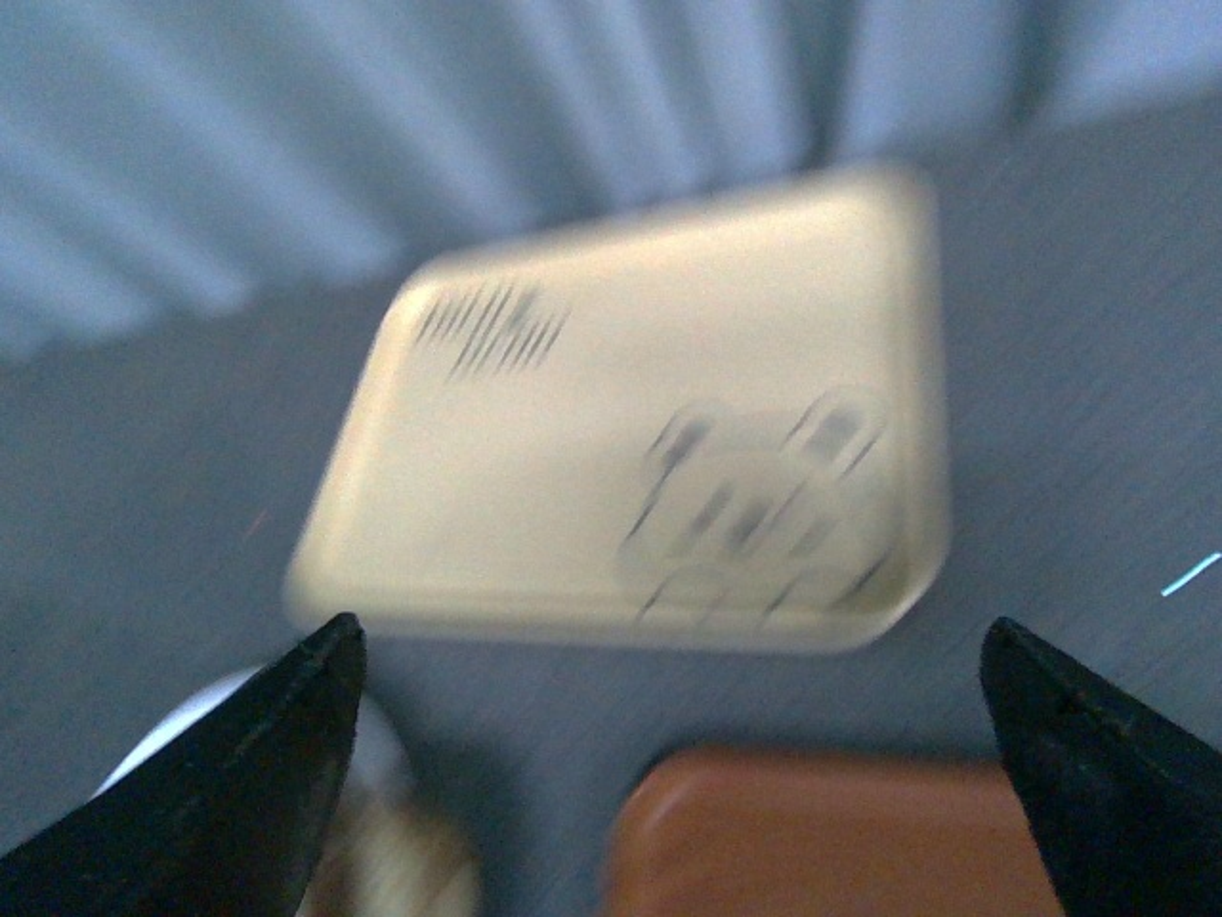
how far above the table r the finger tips 17 cm.
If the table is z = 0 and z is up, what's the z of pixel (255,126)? 9 cm.
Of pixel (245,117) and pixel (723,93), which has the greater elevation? Pixel (245,117).
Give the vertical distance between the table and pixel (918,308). 0 cm.
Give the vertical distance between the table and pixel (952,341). 0 cm.
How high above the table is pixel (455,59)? 8 cm.
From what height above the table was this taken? 26 cm.
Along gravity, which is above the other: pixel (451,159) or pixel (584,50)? Pixel (584,50).
